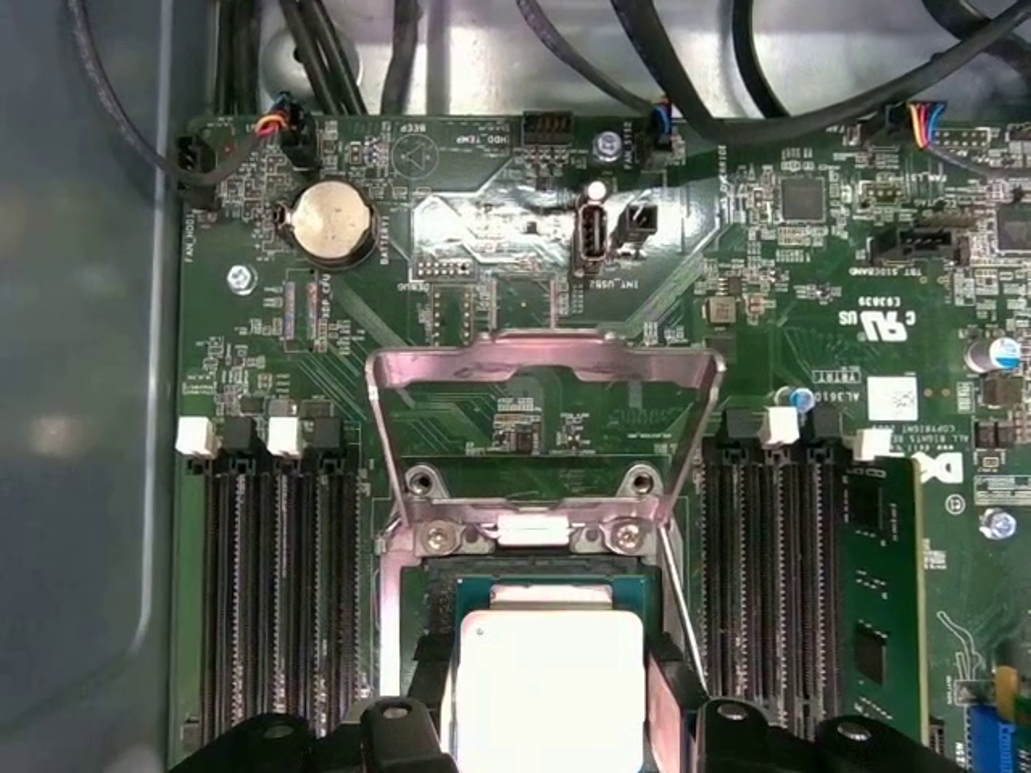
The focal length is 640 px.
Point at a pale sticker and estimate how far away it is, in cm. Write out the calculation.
Location: (893, 401)
Opposite edges: (867, 399), (917, 399)
Apparent span = 917 - 867 = 50 px
Actual span ≈ 1.3 cm
Depth = focal length × actual span / apparent span = 640 × 1.3 / 50 = 16.6 cm
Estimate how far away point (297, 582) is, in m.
0.16
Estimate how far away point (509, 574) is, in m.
0.15
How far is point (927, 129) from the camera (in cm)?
15.1
